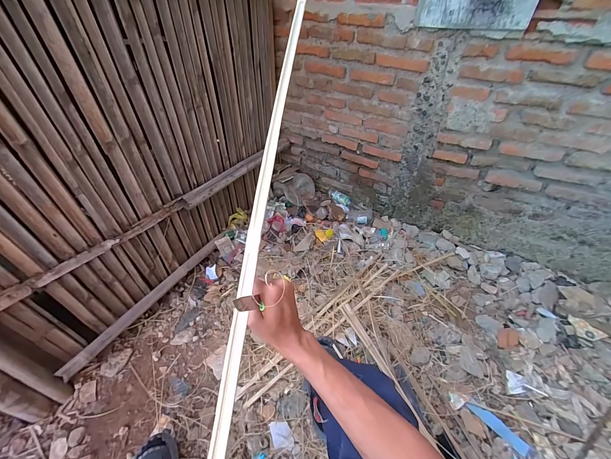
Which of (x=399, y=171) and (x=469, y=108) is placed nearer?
(x=469, y=108)

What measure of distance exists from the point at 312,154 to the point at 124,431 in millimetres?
1526

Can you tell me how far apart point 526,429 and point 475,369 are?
8.21 inches

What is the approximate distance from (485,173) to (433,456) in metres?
1.29

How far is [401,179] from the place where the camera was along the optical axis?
4.666ft

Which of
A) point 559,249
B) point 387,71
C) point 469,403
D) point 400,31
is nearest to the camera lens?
point 469,403

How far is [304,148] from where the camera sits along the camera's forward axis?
1673 mm

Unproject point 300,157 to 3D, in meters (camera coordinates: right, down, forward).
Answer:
(-0.035, -0.469, 1.725)

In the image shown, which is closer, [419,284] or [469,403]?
[469,403]

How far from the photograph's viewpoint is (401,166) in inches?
54.68

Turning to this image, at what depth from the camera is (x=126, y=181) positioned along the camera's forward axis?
2.983 ft

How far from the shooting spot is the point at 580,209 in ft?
4.02

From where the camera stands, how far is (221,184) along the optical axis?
122.2 cm

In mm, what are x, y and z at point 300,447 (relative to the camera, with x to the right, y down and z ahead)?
(-15, 675, 823)

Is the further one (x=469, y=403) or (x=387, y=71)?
(x=387, y=71)

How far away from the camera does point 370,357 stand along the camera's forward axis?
3.317ft

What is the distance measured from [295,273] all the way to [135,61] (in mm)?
982

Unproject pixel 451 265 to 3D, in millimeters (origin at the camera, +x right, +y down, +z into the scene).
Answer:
(764, 188, 1384)

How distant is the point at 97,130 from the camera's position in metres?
0.79

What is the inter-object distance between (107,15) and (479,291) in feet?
5.75

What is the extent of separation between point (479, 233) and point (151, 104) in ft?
5.29

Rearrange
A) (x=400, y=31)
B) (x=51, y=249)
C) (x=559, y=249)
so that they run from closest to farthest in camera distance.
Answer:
1. (x=51, y=249)
2. (x=400, y=31)
3. (x=559, y=249)

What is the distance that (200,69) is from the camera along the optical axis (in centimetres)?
101.4
